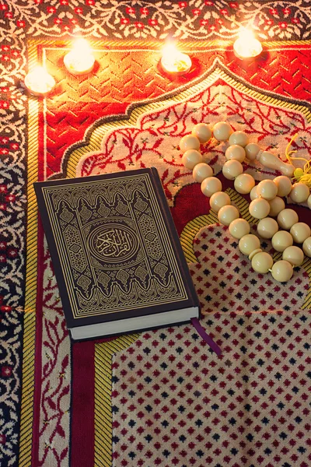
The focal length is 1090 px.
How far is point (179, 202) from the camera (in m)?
1.25
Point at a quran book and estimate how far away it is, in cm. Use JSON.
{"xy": [115, 253], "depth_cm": 117.1}
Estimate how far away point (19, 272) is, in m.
1.20
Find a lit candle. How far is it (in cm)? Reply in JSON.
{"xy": [79, 58], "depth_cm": 135.6}
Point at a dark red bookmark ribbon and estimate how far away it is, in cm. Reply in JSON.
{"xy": [205, 336], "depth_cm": 115.6}
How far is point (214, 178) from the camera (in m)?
1.24
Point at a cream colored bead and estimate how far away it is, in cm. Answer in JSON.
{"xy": [275, 163], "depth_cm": 125.8}
